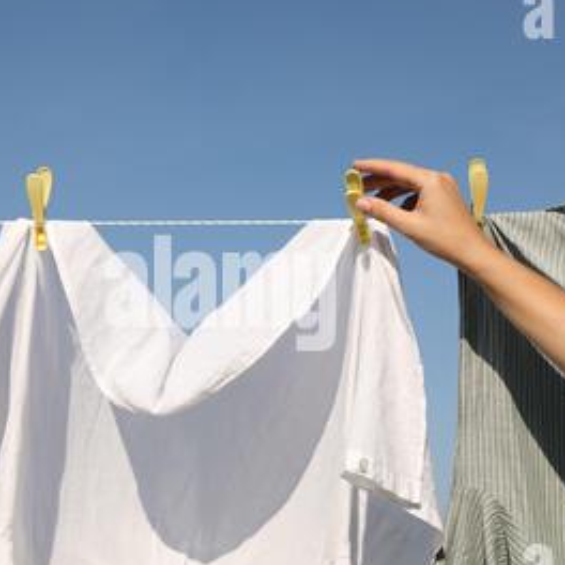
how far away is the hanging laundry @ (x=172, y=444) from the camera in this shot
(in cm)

About 124.0cm

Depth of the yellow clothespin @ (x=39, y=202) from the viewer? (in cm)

About 121.4cm

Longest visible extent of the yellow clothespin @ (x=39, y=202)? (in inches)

About 2.9in

